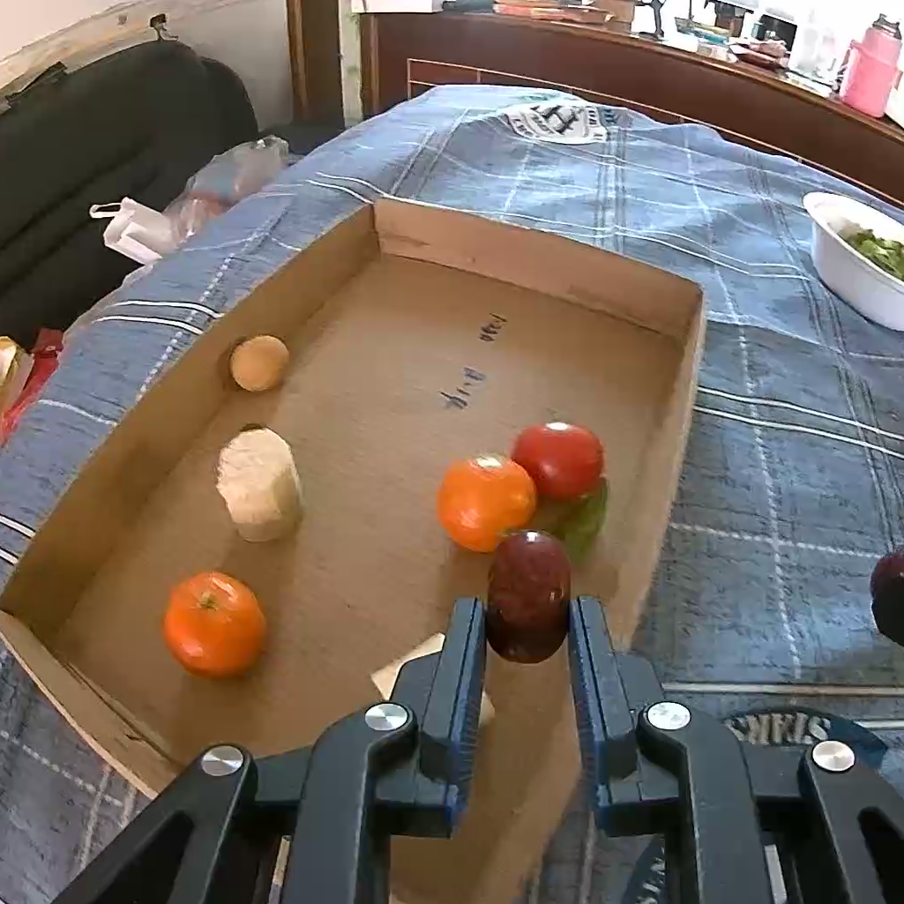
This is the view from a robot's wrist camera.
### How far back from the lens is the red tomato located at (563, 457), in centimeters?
Around 19.8 cm.

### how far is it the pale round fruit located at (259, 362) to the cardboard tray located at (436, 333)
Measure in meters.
They're about 0.091 m apart.

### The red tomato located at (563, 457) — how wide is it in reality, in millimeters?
Looks like 33 mm.

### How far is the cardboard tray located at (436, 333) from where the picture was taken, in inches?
About 10.7 in.

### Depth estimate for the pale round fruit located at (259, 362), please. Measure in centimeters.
22.7 cm.

